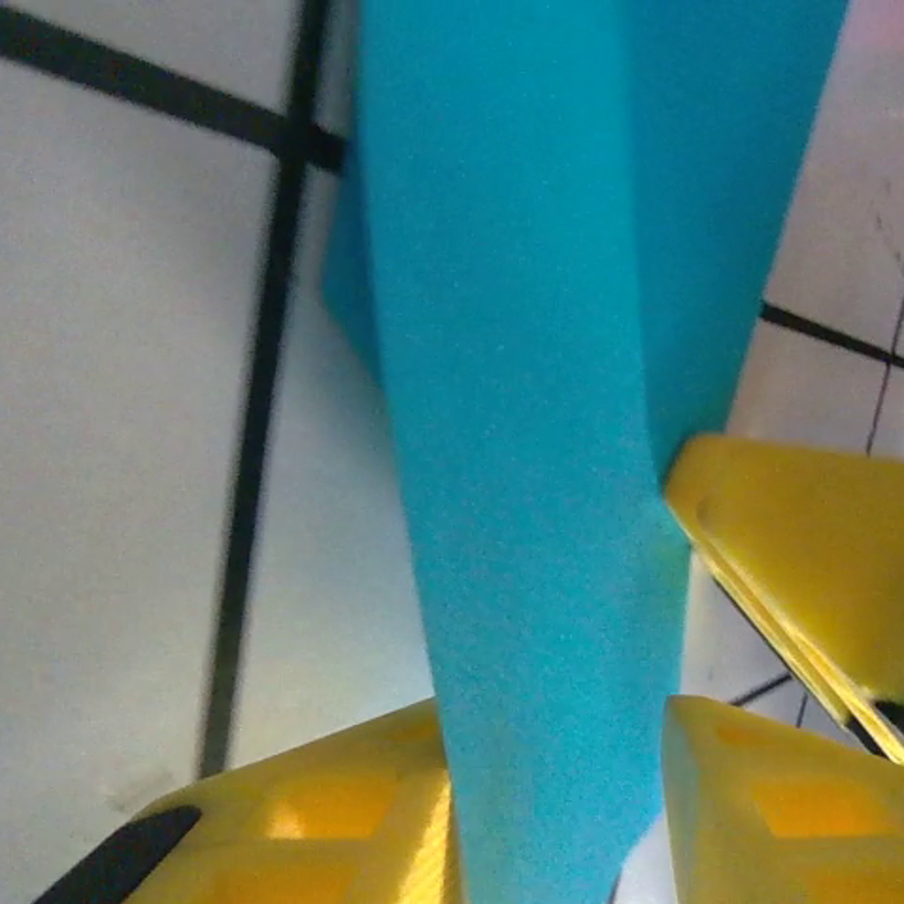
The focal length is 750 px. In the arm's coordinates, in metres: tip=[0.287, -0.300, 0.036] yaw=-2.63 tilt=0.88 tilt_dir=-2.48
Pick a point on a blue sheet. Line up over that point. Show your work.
Blue sheet: at (553, 244)
Going straight down, the gripper lands at: (468, 671)
Offset right in the image ~ 0.023 m
Offset up in the image ~ 0.057 m
Image right, in the arm's axes = (cos(yaw), sin(yaw)) = (cos(-2.63), sin(-2.63)) = (-0.872, -0.490)
Image up, in the arm's axes = (-sin(yaw), cos(yaw)) = (0.490, -0.872)
Move = offset right * image right + offset up * image up = 0.023 * (-0.872, -0.490) + 0.057 * (0.490, -0.872) = (0.008, -0.061) m
Goal = tip + move = (0.287, -0.300) + (0.008, -0.061) = (0.295, -0.361) m
Distance to move = sqrt(0.008**2 + (-0.061)**2) = 0.062 m
Lined up before the move (within 0.02 m)? 0.062 >= 0.02, so no
